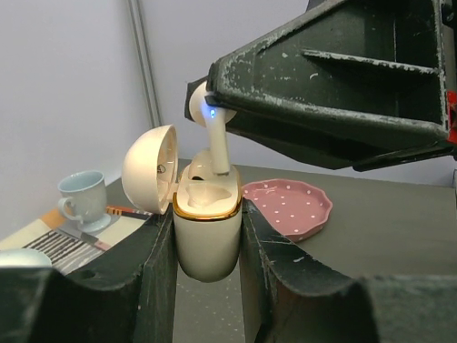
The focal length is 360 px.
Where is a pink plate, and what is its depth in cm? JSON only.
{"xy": [297, 207], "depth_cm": 64.1}
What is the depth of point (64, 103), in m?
0.768
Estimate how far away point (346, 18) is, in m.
0.128
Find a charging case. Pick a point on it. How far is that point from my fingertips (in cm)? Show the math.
Where the fingertips would meet: pixel (208, 208), depth: about 14.9 cm
Charging case: pixel (206, 200), depth: about 11.4 cm
Ahead = object depth - fingertip depth = 11.4 - 14.9 = -3.5 cm
Right of the fingertips: about -0.1 cm
Down from the fingertips: about -0.7 cm
Total distance = sqrt(ahead^2 + right^2 + down^2) = sqrt((-3.5)^2 + (-0.1)^2 + (-0.7)^2) = 3.6 cm
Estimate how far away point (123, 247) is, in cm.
9.5
